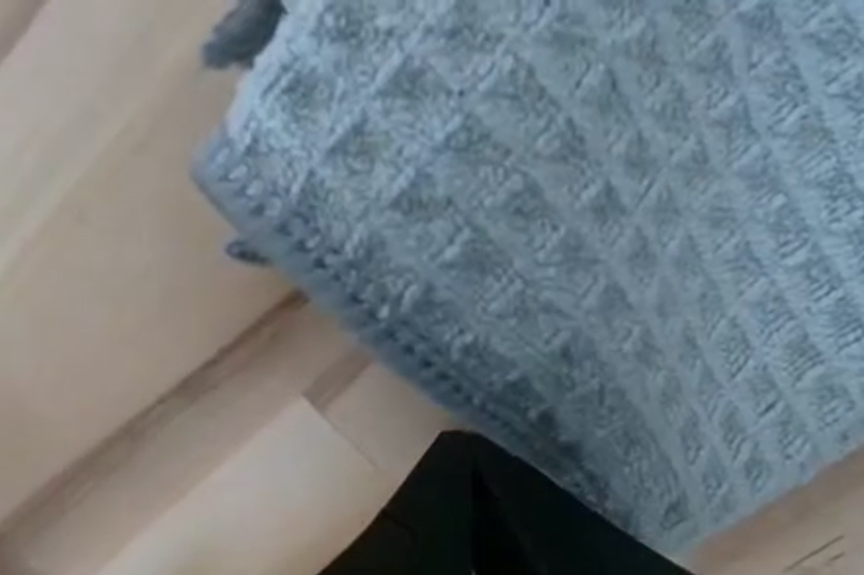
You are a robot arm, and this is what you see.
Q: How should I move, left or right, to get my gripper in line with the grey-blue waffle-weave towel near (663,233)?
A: Right
